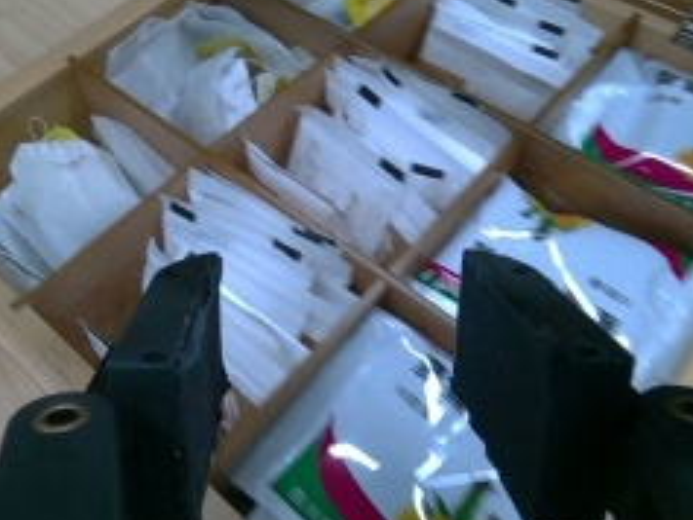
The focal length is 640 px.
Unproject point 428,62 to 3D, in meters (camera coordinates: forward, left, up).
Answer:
(0.228, -0.028, 0.070)

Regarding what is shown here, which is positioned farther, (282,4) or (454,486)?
(282,4)

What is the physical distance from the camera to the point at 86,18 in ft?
1.11

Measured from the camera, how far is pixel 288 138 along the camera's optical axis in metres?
0.21

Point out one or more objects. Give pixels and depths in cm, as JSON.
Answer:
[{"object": "red-and-green foil packet", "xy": [372, 489], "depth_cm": 14.9}, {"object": "wooden divider", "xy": [311, 375], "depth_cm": 16.0}]

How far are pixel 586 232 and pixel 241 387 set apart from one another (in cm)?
10.5

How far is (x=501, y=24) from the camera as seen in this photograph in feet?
0.79

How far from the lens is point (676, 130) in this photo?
0.679 ft

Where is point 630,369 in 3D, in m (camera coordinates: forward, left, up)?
(0.072, -0.030, -0.012)

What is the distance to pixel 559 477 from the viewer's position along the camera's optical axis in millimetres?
76

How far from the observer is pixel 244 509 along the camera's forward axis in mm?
152

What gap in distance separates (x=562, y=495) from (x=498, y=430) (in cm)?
1.2

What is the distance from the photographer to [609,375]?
0.07 metres

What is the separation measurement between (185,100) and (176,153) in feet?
0.13

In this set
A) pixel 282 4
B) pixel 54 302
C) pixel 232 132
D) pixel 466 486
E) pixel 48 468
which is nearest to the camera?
pixel 48 468

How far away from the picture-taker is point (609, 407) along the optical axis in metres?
0.07

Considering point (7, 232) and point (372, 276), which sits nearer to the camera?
point (372, 276)

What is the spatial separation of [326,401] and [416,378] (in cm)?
2.3
